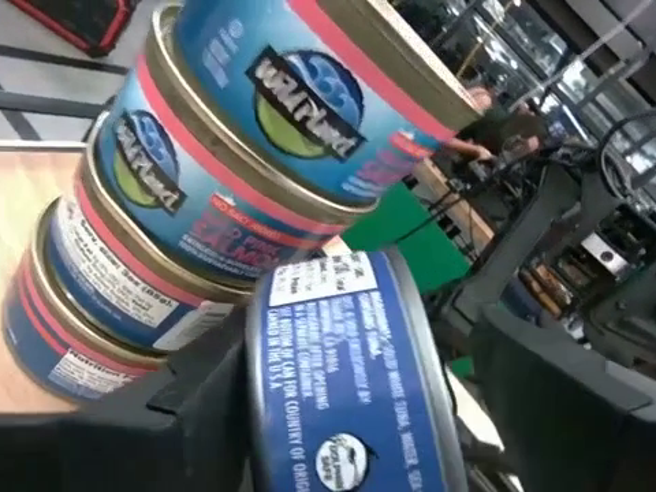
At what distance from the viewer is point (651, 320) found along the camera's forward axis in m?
0.281

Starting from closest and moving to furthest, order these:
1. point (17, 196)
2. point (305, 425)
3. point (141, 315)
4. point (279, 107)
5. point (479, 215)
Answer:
point (305, 425), point (279, 107), point (141, 315), point (17, 196), point (479, 215)

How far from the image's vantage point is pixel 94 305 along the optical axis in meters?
0.138

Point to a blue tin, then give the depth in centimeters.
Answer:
(342, 369), 7.6 centimeters

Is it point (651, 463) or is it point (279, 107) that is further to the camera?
point (279, 107)

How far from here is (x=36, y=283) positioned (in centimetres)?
14.2

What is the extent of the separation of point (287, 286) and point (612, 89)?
2.767 metres

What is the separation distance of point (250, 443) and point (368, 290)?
34 mm

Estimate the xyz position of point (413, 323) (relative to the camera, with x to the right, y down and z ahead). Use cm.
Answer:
(1.5, 1.4, 8.0)

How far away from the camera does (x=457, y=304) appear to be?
0.574 metres

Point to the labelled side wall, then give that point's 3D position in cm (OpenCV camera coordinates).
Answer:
[335,315], at (0.1, 1.3, 8.2)

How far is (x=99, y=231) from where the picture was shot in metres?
0.127

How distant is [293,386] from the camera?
75mm

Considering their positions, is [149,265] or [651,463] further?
[149,265]

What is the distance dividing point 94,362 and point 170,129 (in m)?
0.087

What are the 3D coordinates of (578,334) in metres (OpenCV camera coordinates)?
(0.162, 0.057, 0.284)

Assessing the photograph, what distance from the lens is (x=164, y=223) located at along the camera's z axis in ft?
0.393

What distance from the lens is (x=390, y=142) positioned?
4.25 inches

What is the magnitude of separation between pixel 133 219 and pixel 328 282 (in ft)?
0.214
